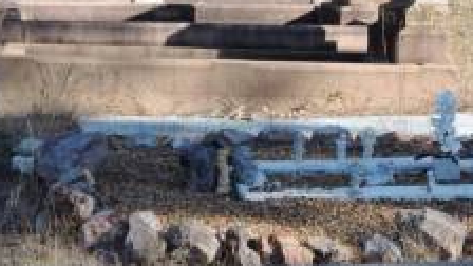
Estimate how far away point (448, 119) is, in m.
9.13
